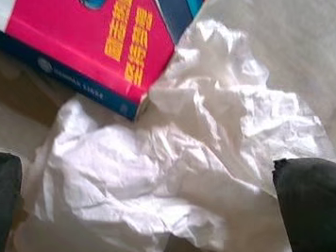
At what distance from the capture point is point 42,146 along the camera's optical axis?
0.121 meters

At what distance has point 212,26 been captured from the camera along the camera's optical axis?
0.124 metres

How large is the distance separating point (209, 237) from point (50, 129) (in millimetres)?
63

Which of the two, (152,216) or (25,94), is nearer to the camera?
(152,216)

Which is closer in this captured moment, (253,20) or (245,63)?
(245,63)

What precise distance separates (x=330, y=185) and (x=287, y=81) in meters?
0.075

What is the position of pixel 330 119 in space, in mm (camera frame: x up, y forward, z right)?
(2, 145, 59)

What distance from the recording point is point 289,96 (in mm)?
117

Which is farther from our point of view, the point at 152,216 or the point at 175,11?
the point at 175,11

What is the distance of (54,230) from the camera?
10.2cm

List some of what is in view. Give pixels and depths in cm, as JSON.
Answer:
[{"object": "crumpled white tissue", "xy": [181, 174], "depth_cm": 11.1}]

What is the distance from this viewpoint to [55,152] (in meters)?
0.101

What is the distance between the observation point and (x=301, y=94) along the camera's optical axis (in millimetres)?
146

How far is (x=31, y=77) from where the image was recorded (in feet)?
0.425

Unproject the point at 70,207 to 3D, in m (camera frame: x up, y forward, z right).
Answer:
(-0.022, 0.097, -0.026)

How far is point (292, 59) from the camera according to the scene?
0.495 ft
